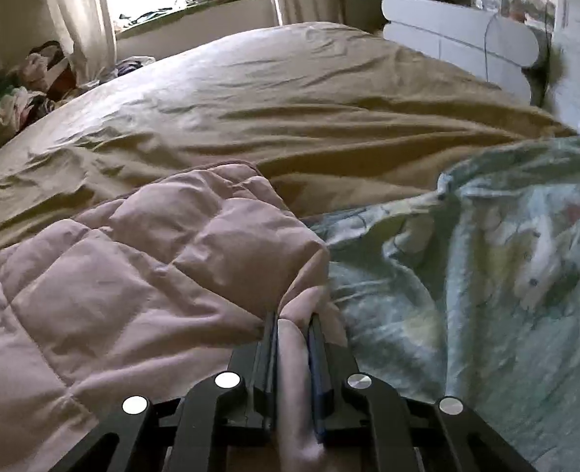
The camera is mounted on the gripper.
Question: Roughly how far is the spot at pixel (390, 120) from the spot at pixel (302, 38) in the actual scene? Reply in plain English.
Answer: Straight-line distance, the spot at pixel (390, 120) to the spot at pixel (302, 38): 624 millimeters.

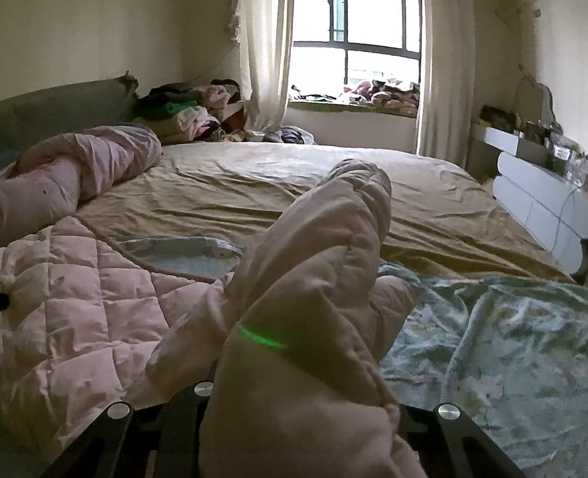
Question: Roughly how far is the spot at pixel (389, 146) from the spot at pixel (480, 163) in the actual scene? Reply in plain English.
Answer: Straight-line distance, the spot at pixel (389, 146) to the spot at pixel (480, 163): 901 millimeters.

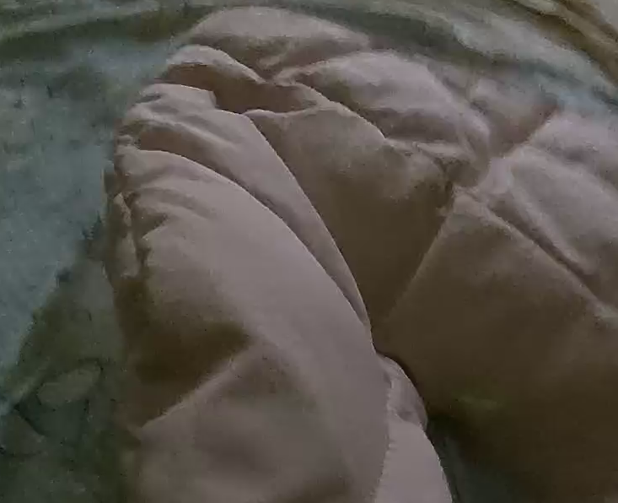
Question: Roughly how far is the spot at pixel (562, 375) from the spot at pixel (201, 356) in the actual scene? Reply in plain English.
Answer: Straight-line distance, the spot at pixel (562, 375) to the spot at pixel (201, 356): 100 millimeters.

